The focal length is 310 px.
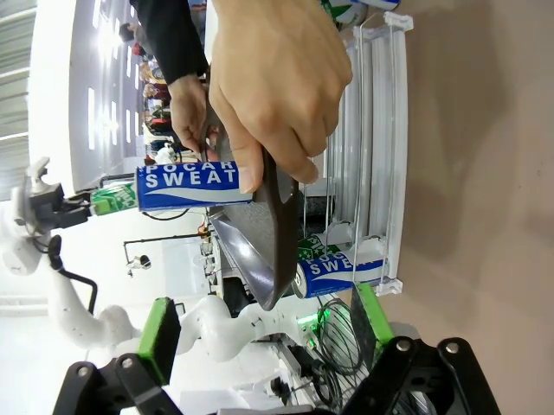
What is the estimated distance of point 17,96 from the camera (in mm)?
2867

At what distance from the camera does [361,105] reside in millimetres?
443

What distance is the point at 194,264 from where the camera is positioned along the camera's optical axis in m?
2.937

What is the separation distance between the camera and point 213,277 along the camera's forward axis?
2.731m

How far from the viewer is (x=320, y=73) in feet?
0.661

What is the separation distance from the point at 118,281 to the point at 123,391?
4375 mm

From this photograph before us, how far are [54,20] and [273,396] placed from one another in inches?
181.65

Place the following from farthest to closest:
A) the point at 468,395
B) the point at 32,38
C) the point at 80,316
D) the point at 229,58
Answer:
the point at 32,38, the point at 80,316, the point at 229,58, the point at 468,395

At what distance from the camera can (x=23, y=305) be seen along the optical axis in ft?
11.202

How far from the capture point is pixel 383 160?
0.423m

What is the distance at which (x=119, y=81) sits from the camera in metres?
5.381

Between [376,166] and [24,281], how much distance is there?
194.30 inches

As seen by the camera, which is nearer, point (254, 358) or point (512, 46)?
point (512, 46)

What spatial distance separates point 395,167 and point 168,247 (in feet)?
9.495

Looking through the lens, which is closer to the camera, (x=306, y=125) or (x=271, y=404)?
(x=306, y=125)

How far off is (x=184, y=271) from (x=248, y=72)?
2.885 m

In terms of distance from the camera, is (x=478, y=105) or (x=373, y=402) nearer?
(x=373, y=402)

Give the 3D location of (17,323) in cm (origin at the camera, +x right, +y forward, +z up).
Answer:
(-384.5, 330.4, -159.9)

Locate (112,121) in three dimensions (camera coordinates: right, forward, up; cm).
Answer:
(-319.1, 535.7, 183.0)

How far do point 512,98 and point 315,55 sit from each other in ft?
0.650

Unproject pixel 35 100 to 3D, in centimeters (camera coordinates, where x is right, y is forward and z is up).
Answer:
(-308.5, 297.6, 147.1)

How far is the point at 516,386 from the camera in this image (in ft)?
0.744

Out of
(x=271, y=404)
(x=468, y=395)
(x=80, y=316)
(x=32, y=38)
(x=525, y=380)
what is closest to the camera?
(x=468, y=395)
